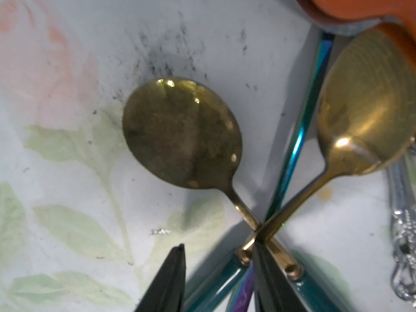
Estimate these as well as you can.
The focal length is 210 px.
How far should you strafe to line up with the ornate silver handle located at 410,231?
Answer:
right by 9.1 centimeters
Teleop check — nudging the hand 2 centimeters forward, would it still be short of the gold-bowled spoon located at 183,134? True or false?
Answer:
false
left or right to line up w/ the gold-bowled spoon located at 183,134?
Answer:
left
